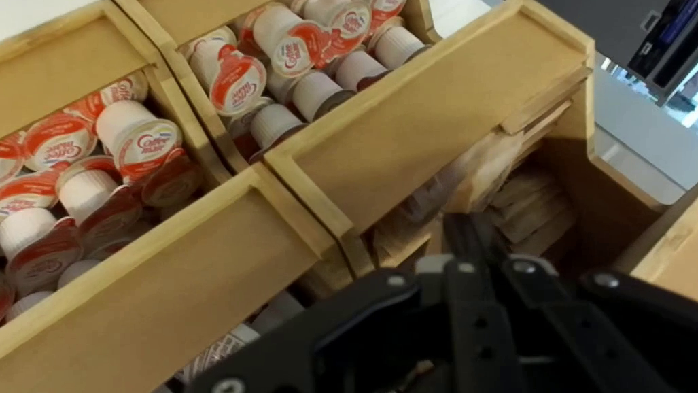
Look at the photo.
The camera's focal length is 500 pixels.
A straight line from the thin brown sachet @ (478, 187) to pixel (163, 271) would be 14.0 centimeters long.
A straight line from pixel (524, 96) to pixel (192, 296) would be 16.3 centimeters long.
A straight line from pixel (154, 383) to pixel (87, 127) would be 14.8 centimeters long.
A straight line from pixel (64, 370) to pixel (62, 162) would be 12.9 centimeters long.
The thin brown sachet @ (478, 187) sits 23.2 centimeters from the camera.
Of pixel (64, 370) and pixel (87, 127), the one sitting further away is pixel (87, 127).
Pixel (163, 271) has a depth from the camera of 18.4 centimeters.
